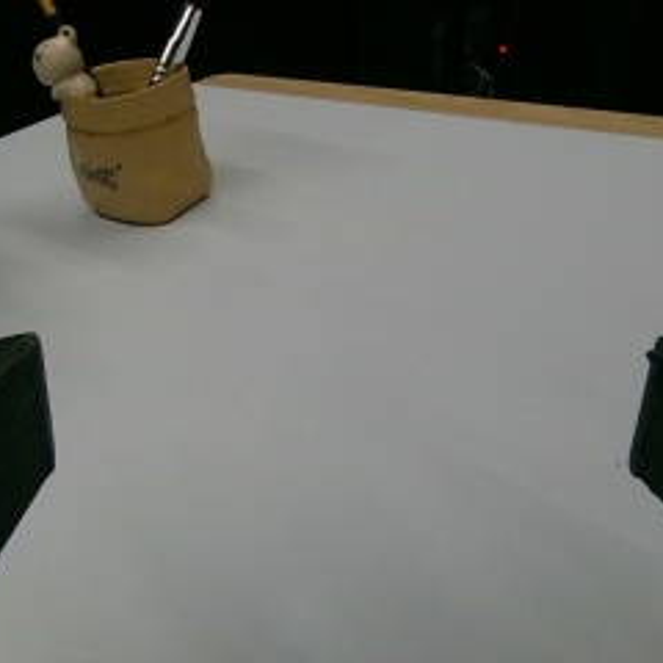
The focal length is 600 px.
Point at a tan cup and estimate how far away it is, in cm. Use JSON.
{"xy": [142, 172], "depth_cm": 33.7}
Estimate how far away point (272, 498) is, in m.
0.190
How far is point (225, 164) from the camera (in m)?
0.414
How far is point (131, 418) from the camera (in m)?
0.228
